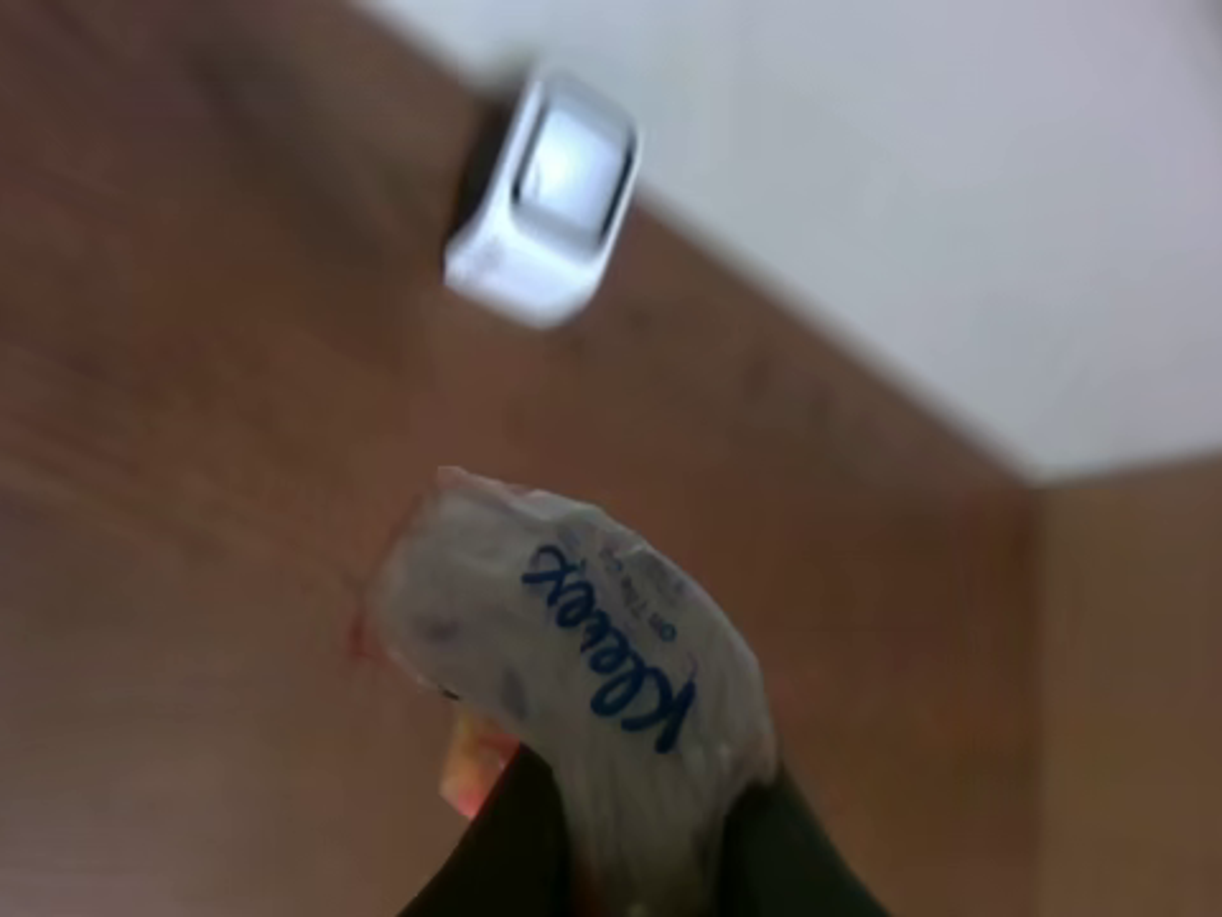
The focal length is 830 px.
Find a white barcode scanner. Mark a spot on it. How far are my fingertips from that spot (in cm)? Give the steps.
Where the fingertips would meet: pixel (619, 752), depth ≈ 9.5 cm
White barcode scanner: pixel (533, 243), depth ≈ 49.1 cm
Forward = object depth - fingertip depth = 49.1 - 9.5 = 39.6 cm
Right of the fingertips ≈ -5.5 cm
Down from the fingertips ≈ -16.2 cm
Distance = √(forward² + right² + down²) = √(39.6² + (-5.5)² + (-16.2)²) = 43.1 cm
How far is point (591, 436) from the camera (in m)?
0.584
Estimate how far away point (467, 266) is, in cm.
50.4
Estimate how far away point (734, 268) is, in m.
0.719
